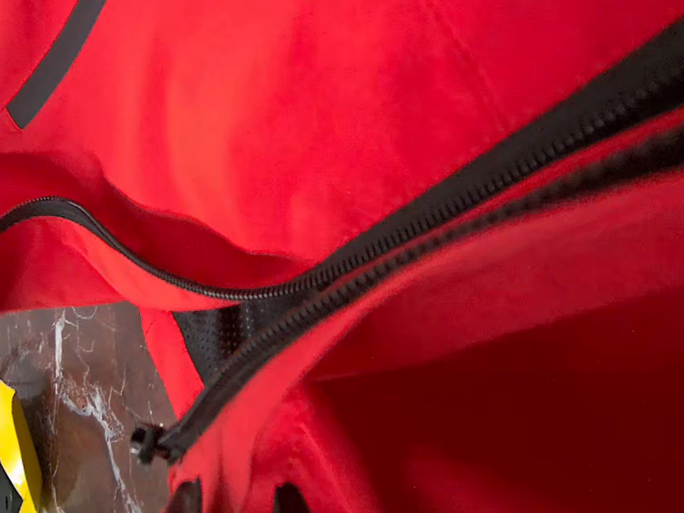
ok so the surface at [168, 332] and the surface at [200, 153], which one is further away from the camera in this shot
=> The surface at [168, 332].
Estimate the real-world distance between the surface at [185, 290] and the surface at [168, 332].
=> Around 4.6 cm.
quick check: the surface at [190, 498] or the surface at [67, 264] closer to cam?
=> The surface at [190, 498].
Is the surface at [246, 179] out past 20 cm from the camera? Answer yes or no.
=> No.
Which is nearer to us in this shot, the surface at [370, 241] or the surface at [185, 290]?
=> The surface at [370, 241].
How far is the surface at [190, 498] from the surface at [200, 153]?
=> Around 9.0 cm.
